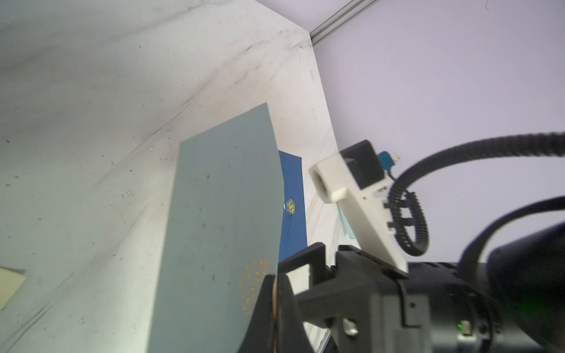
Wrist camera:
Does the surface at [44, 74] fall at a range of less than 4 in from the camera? No
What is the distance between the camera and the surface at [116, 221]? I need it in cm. The camera is 20.6 cm from the surface at [116, 221].
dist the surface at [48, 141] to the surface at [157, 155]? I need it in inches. Approximately 3.5 in.
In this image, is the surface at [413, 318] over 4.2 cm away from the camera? Yes
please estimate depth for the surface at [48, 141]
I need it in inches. The surface at [48, 141] sits about 7.0 in away.
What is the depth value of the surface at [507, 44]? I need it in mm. About 430 mm from the camera.
